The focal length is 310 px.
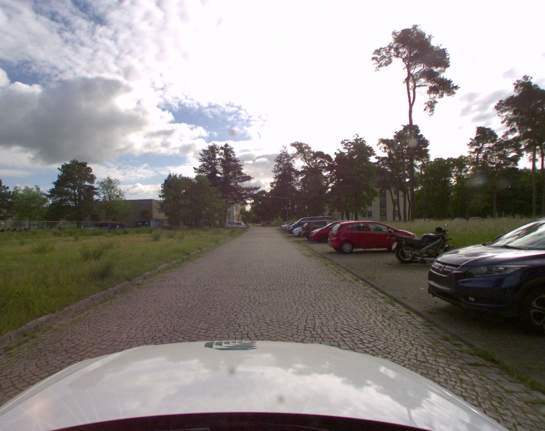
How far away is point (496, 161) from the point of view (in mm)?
75593

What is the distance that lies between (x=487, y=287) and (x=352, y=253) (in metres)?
10.3

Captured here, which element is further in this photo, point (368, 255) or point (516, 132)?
point (516, 132)

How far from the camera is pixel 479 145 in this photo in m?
78.1

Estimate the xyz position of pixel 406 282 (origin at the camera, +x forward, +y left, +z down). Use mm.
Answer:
(8064, -3177, 1580)

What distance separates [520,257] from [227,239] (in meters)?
26.1

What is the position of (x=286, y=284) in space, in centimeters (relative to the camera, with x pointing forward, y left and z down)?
(753, -33, 160)

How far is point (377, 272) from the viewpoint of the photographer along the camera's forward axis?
9.61 m

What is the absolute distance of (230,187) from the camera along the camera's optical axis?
249 feet

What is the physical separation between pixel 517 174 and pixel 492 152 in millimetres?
7207

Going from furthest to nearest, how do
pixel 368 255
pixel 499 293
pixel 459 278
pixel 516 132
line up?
pixel 516 132 > pixel 368 255 > pixel 459 278 > pixel 499 293

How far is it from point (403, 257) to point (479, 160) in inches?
3167

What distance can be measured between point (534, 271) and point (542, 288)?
246 millimetres

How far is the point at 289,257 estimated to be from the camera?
42.1ft

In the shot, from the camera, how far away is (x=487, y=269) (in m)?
4.88

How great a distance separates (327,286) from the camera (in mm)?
7322

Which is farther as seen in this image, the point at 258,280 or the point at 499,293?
the point at 258,280

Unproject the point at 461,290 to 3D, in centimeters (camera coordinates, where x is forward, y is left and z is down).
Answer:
(498, -269, 108)

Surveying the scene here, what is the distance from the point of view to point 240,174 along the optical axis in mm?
77257

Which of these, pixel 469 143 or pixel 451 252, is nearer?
pixel 451 252

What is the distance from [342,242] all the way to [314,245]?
5.24m

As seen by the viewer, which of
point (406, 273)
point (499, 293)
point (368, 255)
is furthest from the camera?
point (368, 255)

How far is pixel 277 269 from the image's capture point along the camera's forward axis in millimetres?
9634
